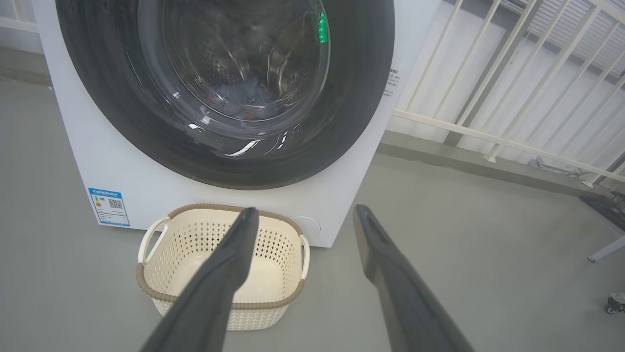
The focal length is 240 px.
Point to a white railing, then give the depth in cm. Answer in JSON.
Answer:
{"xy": [488, 132], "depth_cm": 154.1}

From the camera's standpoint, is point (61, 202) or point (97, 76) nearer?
point (97, 76)

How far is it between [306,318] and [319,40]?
1.754 feet

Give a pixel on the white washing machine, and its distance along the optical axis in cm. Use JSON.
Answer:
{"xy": [147, 181], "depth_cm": 47.6}

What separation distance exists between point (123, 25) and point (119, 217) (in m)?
0.403

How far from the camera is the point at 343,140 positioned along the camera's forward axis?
16.73 inches

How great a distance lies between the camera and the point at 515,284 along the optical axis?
75.1 cm

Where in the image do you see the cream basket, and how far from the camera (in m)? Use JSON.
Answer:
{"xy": [263, 280], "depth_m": 0.552}

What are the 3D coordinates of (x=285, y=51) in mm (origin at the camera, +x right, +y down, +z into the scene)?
(-46, -211, 414)

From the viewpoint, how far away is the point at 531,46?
49.85 inches

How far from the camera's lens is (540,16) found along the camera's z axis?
1.180 meters

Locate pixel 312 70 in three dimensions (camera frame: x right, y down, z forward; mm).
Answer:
(0, -176, 412)

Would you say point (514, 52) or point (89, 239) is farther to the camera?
point (514, 52)

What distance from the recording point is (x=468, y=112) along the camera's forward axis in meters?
1.425

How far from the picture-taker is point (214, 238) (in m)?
0.553

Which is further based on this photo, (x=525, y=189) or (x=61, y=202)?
(x=525, y=189)

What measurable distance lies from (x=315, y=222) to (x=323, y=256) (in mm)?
122

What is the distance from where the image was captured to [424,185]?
1206 millimetres

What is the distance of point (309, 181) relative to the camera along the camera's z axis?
0.521 metres

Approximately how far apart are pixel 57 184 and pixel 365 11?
2.819 feet
